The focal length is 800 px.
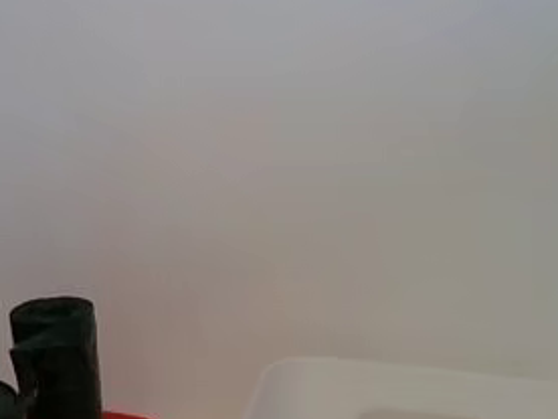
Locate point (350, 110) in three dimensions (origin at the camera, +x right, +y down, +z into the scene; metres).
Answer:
(0.043, -0.061, 0.531)

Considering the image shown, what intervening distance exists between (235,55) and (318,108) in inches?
2.48

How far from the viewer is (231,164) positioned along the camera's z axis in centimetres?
55.0

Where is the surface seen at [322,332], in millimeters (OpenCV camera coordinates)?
(30, 88, 574)

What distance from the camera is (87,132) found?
0.56m

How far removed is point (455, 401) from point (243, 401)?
0.558 feet

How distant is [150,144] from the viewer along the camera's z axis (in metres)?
0.55

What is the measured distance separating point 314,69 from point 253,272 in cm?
14.2

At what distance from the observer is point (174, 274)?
576 millimetres

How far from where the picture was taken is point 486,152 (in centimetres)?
52.9

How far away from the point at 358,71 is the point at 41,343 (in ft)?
0.85

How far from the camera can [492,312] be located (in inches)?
21.85

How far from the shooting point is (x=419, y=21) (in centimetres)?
51.4

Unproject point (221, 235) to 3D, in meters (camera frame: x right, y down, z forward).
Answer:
(-0.041, 0.019, 0.564)

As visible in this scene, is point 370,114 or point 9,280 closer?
point 370,114

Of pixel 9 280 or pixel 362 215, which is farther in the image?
pixel 9 280

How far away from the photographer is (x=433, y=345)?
0.57m

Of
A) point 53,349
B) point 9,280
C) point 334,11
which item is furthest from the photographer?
point 9,280

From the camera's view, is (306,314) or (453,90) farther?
(306,314)

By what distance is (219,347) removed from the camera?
1.928 ft

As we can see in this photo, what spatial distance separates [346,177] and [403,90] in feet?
0.21

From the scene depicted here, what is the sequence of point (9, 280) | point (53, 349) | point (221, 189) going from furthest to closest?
point (9, 280) → point (221, 189) → point (53, 349)

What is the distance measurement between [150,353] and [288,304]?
11.4 centimetres
